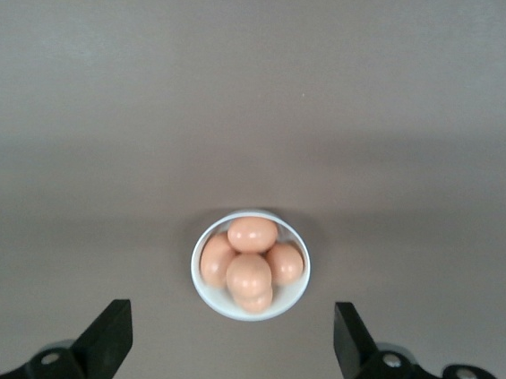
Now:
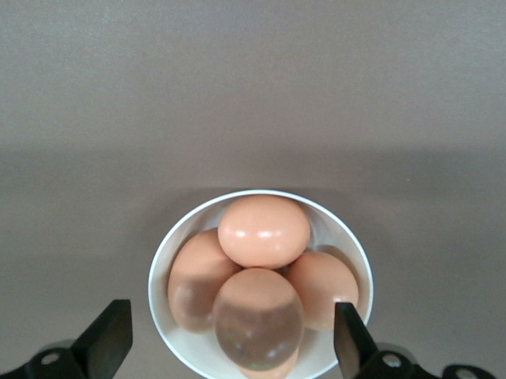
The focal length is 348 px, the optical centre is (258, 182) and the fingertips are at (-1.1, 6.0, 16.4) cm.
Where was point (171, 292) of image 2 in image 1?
[202, 266]
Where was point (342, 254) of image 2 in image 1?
[296, 245]
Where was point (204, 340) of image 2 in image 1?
[220, 292]
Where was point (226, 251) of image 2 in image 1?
[231, 244]
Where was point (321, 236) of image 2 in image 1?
[286, 234]
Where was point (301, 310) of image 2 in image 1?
[271, 274]
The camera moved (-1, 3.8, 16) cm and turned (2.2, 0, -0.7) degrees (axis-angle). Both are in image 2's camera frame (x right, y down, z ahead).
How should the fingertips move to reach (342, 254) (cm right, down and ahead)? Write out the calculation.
In image 1: (296, 245)
Lens distortion: small
Corrected for the turn = (296, 245) rotated by (-2.2, 0, 0.7) degrees = (295, 259)
Shift in x = 295 - 342 = -47 px
Pixels from centre = 295 - 258 = 37 px
Depth = (focal length * move right - pixels from centre * move ahead) / shift = (348 * (-1) - 37 * 16) / (-47) = (-348 - 592) / (-47) = -940 / (-47) = 20.0 cm
Right of the camera = (x - centre x) * depth / focal length = (342 - 258) * 20.0 / 348 = 4.8 cm
Down from the camera = (y - centre y) * depth / focal length = (254 - 182) * 20.0 / 348 = 4.1 cm
From the fingertips = (right, down, depth) - fingertips = (4.8, 4.1, 20.0) - (-1.1, 6.0, 16.4) = (5.9, -1.9, 3.6) cm
Between the fingers? no
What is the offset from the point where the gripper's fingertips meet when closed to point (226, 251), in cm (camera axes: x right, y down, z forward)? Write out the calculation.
In image 1: (231, 244)
Lens distortion: small
Corrected for the turn = (231, 244) rotated by (-2.2, 0, 0.7) degrees = (230, 258)
Shift in y = 258 - 251 = 7 px, too small to triangulate
Estimated depth ≈ 18.5 cm
Right of the camera = (x - centre x) * depth / focal length = (226 - 258) * 18.5 / 348 = -1.7 cm
Down from the camera = (y - centre y) * depth / focal length = (251 - 182) * 18.5 / 348 = 3.7 cm
From the fingertips = (right, down, depth) - fingertips = (-1.7, 3.7, 18.5) - (-1.1, 6.0, 16.4) = (-0.6, -2.3, 2.1) cm
Between the fingers? no
